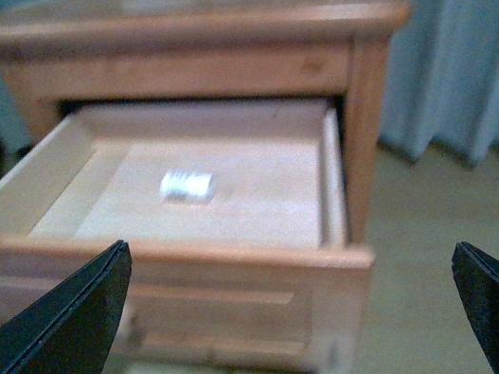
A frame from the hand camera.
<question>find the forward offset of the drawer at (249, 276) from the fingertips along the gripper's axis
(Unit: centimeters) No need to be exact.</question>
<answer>12</answer>
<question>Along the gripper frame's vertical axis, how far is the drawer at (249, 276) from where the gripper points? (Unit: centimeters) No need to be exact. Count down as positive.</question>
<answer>13</answer>
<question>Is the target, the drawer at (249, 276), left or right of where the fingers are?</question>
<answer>left</answer>
